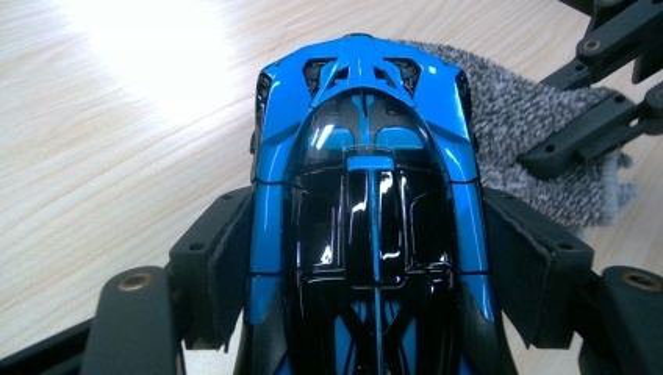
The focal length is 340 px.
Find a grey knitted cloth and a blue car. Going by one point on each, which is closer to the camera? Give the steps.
Grey knitted cloth: at (523, 110), depth ~ 12.8 cm
Blue car: at (369, 299), depth ~ 7.3 cm
Compare the depths: 7.3 < 12.8
Closer: blue car
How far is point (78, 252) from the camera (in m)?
0.177
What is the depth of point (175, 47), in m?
0.270
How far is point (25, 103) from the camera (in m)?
0.225
